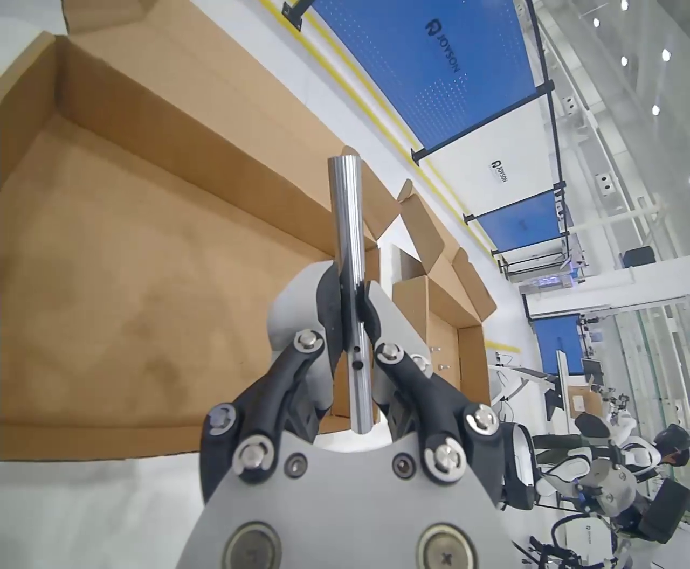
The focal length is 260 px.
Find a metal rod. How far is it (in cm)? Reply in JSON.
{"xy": [347, 215], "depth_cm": 12.1}
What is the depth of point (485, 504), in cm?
5.2
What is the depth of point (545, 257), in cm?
455.0
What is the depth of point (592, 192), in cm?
396.6
